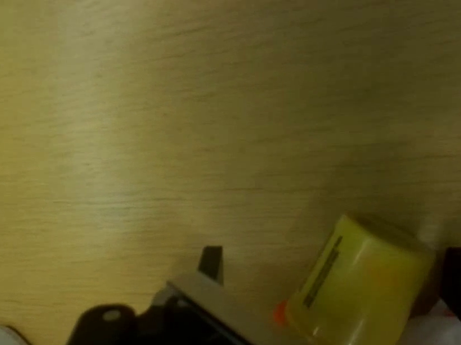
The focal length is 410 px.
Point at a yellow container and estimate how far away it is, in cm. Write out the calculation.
Position in the image: (361, 285)
Opposite edges: (315, 262), (409, 314)
Apparent size = √((409 - 315)² + (314 - 262)²) = 107 px
True size ≈ 3.8 cm
Distance = focal length × true size / apparent size = 410 × 3.8 / 107 = 14.6 cm
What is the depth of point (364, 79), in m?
0.157
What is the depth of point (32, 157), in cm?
22.5
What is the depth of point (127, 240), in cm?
22.1
